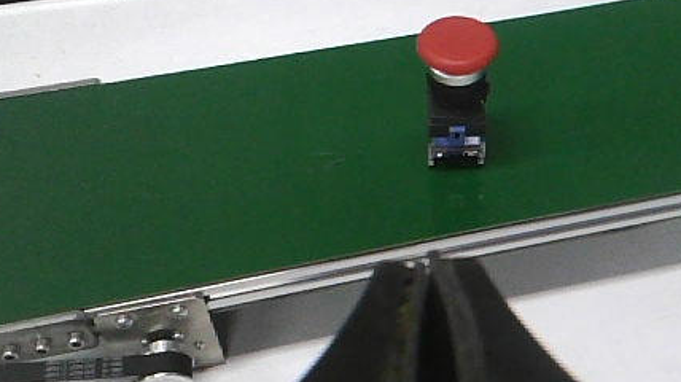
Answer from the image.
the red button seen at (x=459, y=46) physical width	1.4 inches
